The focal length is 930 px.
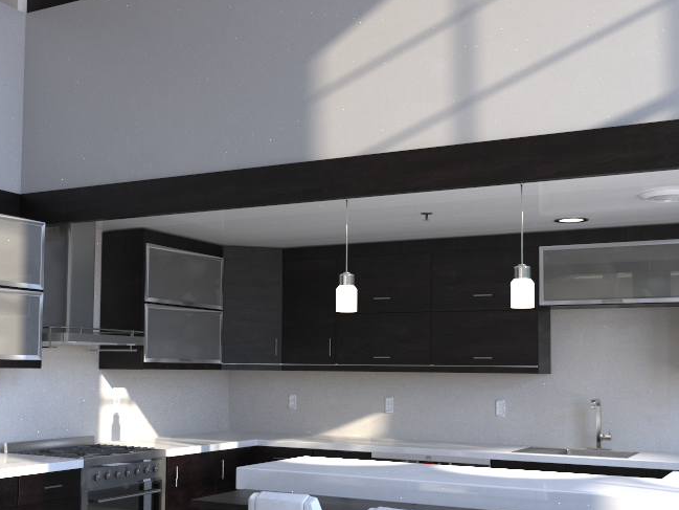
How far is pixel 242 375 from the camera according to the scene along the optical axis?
7331mm

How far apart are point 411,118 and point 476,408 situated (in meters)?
2.76

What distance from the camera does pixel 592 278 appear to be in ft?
19.3

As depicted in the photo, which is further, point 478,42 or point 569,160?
point 478,42

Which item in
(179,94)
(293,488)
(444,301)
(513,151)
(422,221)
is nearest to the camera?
(293,488)

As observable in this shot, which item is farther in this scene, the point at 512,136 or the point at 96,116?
the point at 96,116

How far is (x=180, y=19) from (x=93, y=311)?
5.90ft

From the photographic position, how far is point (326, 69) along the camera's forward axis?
4603mm

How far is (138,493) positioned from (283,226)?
1.88 meters

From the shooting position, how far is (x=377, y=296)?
653 centimetres

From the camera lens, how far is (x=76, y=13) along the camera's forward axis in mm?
5387

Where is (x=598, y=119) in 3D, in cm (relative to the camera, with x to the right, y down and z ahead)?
(108, -56, 399)

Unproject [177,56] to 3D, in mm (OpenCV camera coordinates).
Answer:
(-875, -1069, 5025)

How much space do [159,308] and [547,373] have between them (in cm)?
260

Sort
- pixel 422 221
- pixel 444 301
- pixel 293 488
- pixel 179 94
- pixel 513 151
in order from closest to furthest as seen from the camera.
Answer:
pixel 293 488 → pixel 513 151 → pixel 179 94 → pixel 422 221 → pixel 444 301

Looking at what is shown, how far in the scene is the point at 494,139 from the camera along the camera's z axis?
4.18 m

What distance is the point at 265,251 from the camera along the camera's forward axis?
22.5ft

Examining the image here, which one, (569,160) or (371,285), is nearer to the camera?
(569,160)

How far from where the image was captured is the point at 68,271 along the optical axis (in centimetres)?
537

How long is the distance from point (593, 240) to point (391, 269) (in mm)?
1368

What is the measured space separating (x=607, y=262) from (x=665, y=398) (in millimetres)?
949

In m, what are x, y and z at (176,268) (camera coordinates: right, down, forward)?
(-1.10, 0.09, 6.22)

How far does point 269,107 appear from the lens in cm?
473
